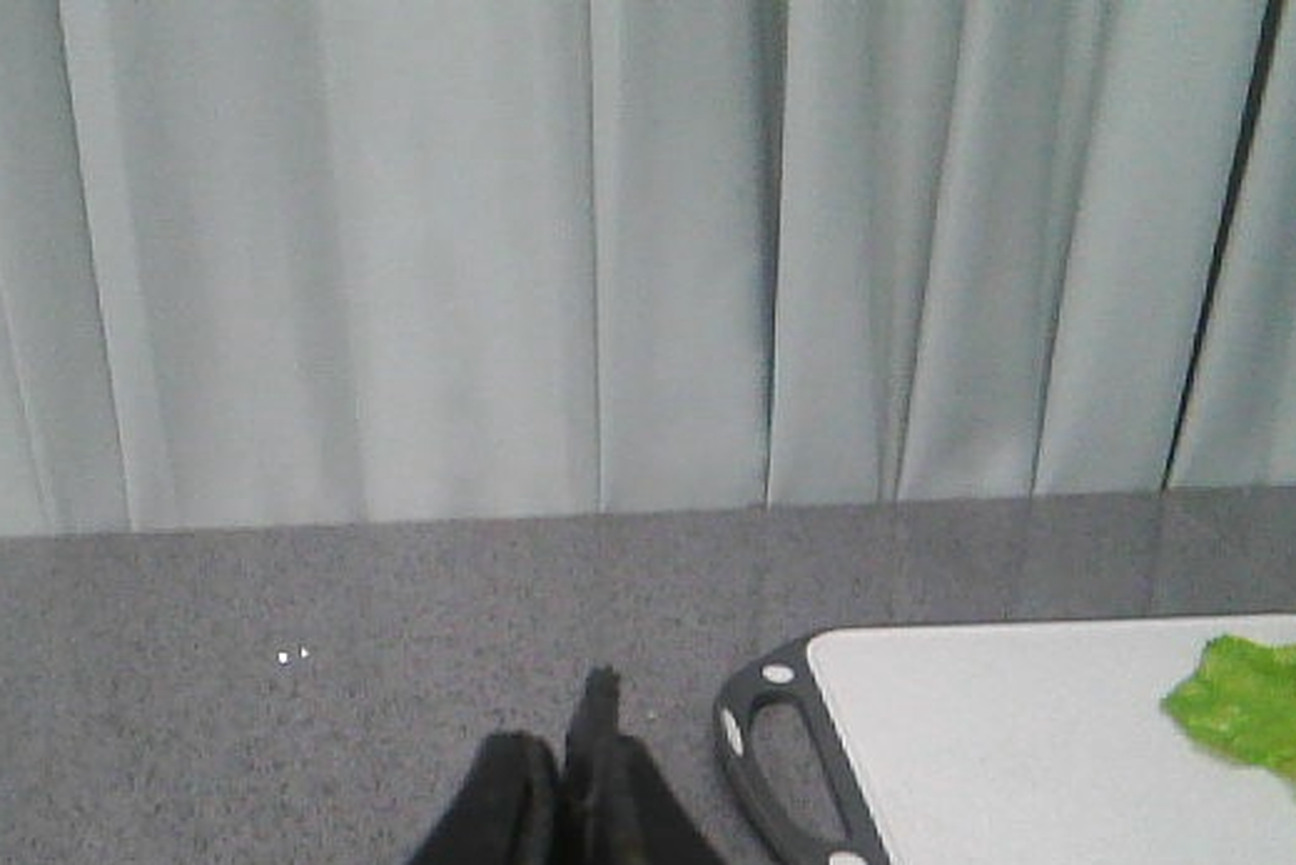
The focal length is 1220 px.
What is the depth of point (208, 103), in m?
0.70
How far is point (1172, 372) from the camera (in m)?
0.82
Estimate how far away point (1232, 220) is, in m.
0.78
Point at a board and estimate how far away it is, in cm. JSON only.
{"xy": [1023, 776], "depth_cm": 54.9}
